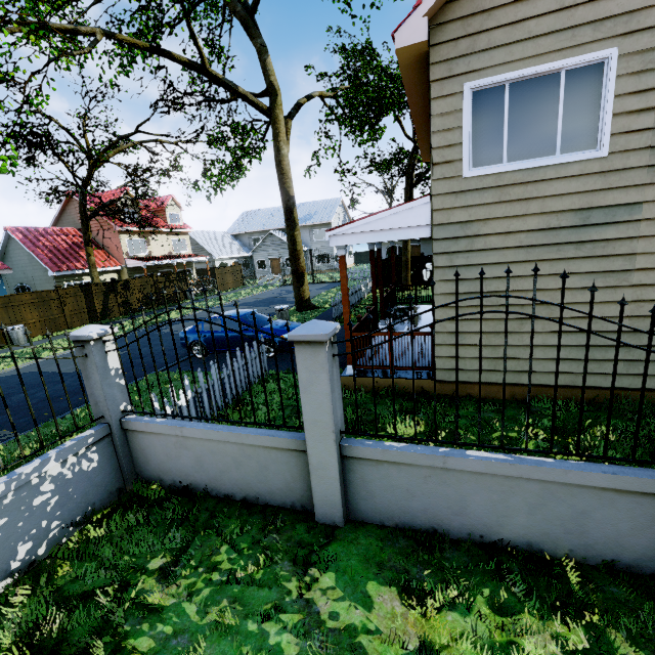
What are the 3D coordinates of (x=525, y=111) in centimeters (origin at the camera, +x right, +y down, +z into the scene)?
(309, -338, 512)

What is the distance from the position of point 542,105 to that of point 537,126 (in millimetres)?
279

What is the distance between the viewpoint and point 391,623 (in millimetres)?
2760

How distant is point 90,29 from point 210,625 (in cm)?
1972

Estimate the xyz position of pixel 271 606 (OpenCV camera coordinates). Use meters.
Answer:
(-0.51, 2.56, 3.01)

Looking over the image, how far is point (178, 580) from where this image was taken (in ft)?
11.0

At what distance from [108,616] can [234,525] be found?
1329mm

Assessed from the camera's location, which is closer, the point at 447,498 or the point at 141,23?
the point at 447,498

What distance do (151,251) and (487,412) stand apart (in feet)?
102

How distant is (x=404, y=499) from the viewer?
11.7ft

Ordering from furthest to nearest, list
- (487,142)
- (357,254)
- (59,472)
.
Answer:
(357,254)
(487,142)
(59,472)

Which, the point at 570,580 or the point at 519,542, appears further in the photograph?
the point at 519,542

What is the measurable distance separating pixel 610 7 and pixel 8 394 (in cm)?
1585

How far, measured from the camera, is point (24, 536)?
370cm

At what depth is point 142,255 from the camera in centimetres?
2845

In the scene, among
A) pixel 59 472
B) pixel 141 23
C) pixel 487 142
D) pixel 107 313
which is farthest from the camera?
pixel 107 313

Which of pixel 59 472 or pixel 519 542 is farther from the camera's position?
pixel 59 472

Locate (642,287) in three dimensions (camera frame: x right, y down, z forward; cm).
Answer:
(497, -64, 517)

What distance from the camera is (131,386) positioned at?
9445 millimetres

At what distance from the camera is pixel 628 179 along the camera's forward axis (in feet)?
16.0

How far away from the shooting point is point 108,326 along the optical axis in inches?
180

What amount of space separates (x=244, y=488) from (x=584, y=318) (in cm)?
601

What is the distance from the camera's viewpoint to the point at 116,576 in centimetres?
350
